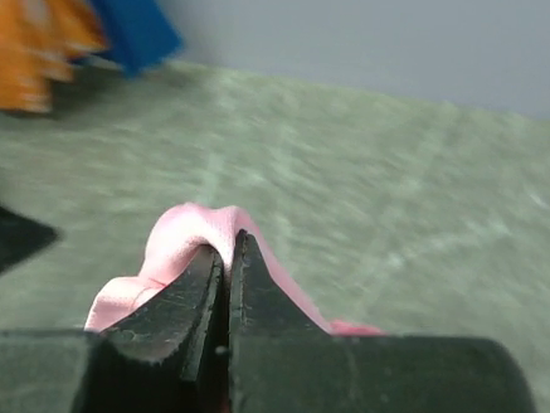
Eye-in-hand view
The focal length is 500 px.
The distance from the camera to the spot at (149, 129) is 752 mm.
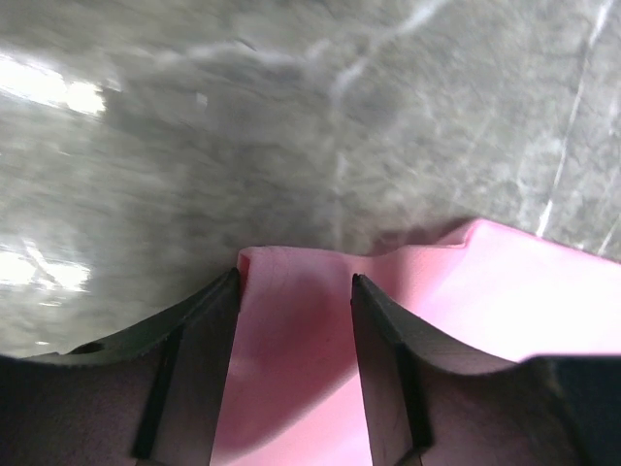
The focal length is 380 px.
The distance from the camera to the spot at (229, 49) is 129 mm.
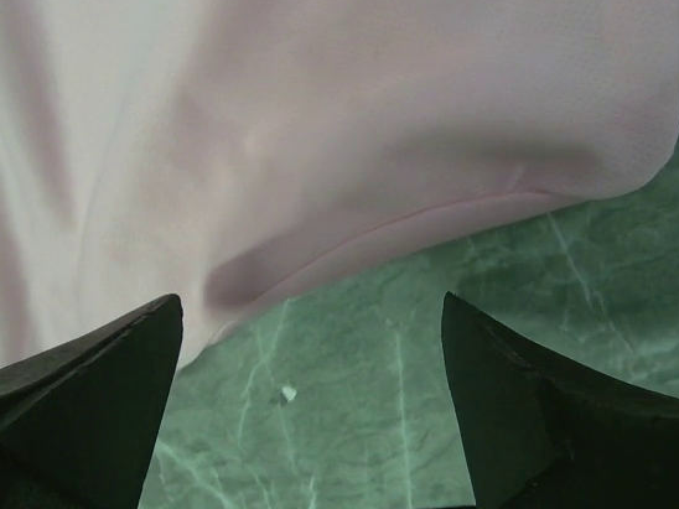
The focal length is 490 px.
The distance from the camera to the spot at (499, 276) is 147 mm.
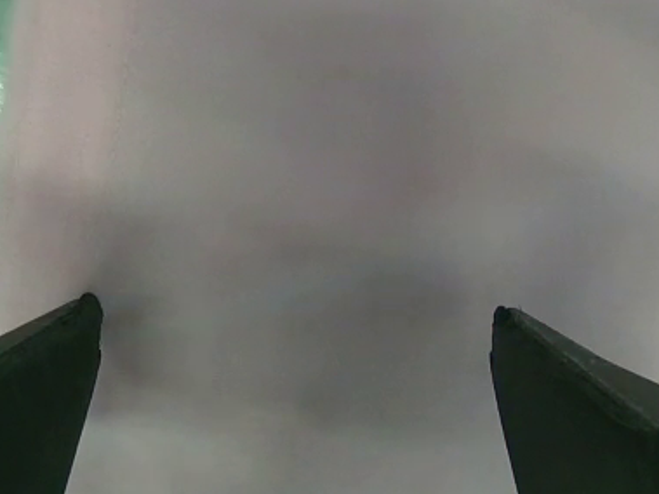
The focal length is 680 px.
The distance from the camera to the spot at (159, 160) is 141 mm.
